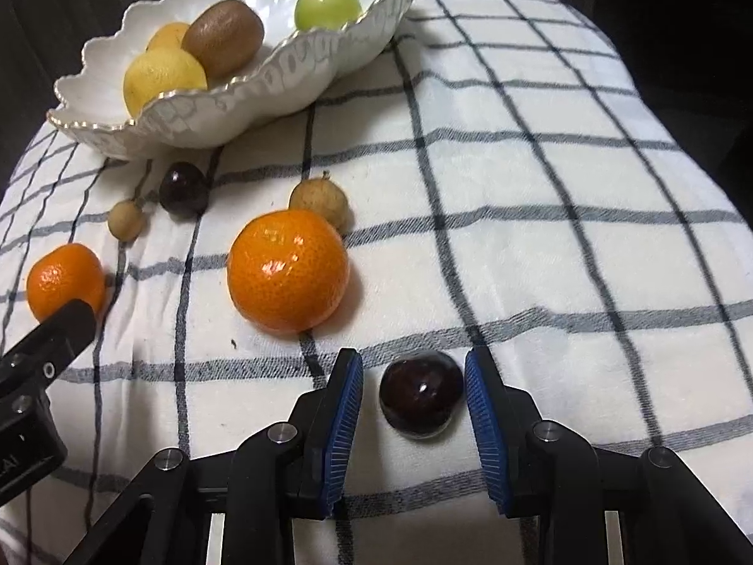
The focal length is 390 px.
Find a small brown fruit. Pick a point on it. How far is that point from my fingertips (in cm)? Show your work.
Where the fingertips would meet: pixel (415, 363), depth ≈ 12.9 cm
Small brown fruit: pixel (320, 196), depth ≈ 15.2 cm
Ahead = object depth − fingertip depth = 15.2 − 12.9 = 2.3 cm
Right of the fingertips ≈ -3.8 cm
Down from the fingertips ≈ -6.1 cm
Straight-line distance = √(ahead² + right² + down²) = √(2.3² + (-3.8)² + (-6.1)²) = 7.5 cm
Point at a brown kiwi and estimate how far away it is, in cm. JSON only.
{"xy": [225, 36], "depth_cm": 20.8}
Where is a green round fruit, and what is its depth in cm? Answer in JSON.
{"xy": [327, 5], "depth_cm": 21.4}
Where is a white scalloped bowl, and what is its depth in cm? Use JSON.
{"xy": [296, 65], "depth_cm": 15.1}
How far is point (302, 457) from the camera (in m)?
0.071
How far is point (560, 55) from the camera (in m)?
0.242
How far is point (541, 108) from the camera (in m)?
0.208
